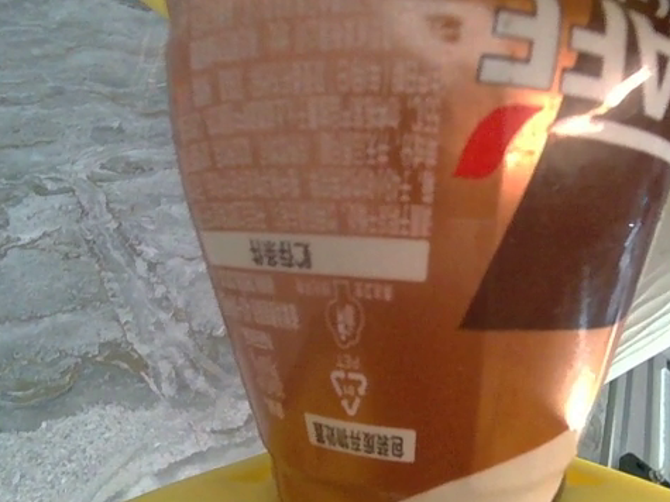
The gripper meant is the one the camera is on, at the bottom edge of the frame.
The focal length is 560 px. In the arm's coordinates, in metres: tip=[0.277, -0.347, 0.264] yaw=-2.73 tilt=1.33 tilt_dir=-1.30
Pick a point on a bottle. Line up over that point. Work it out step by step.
Bottle: at (426, 289)
Spot straight below the gripper: (412, 482)
Offset right in the picture: about -0.024 m (measured in the arm's xy plane; from this camera angle, the point appears right of the landing spot)
Offset up in the picture: about -0.008 m (measured in the arm's xy plane; from this camera angle, the point appears above the landing spot)
Picture right, in the arm's axes = (cos(yaw), sin(yaw)) = (cos(-2.73), sin(-2.73)) = (-0.916, -0.400)
Picture up, in the arm's axes = (-sin(yaw), cos(yaw)) = (0.400, -0.916)
Move = offset right * picture right + offset up * picture up = -0.024 * (-0.916, -0.400) + (-0.008) * (0.400, -0.916) = (0.019, 0.017) m
New position = tip + move = (0.277, -0.347) + (0.019, 0.017) = (0.296, -0.330) m
Length of the move = sqrt(0.019^2 + 0.017^2) = 0.025 m
Lined up before moving (within 0.02 m)? 0.025 >= 0.02, so no
